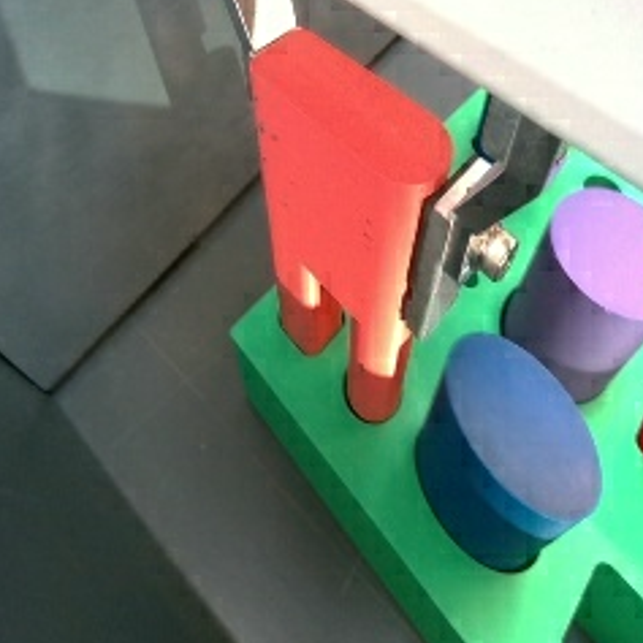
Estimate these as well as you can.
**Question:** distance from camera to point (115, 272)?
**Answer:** I'd estimate 25.8 cm.

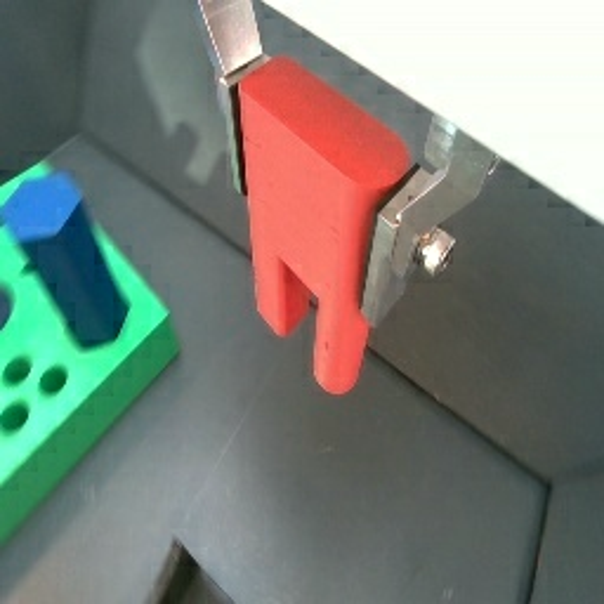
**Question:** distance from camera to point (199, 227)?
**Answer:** I'd estimate 44.2 cm.

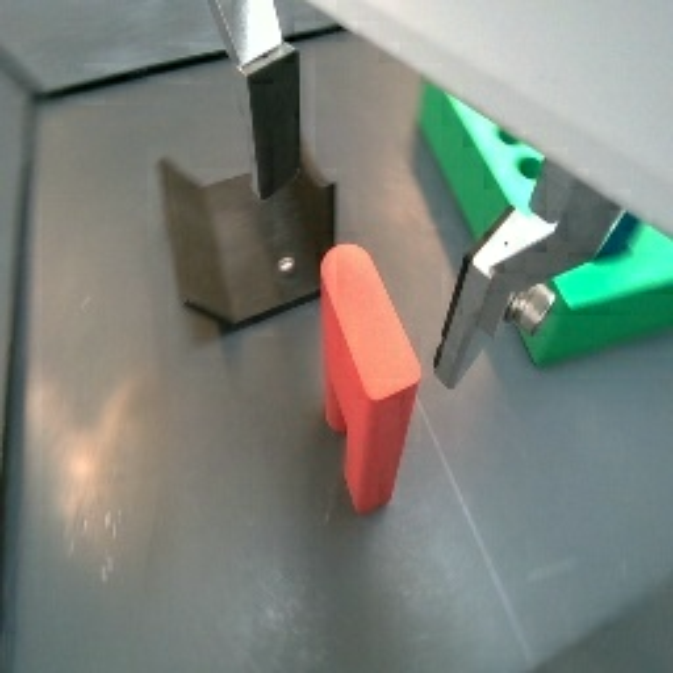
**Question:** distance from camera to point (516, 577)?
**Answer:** I'd estimate 22.2 cm.

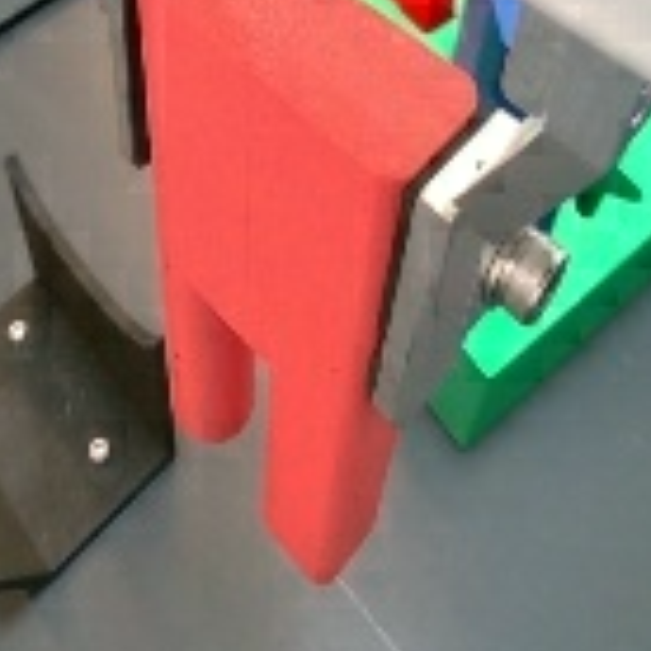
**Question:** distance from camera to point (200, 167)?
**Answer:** I'd estimate 14.0 cm.

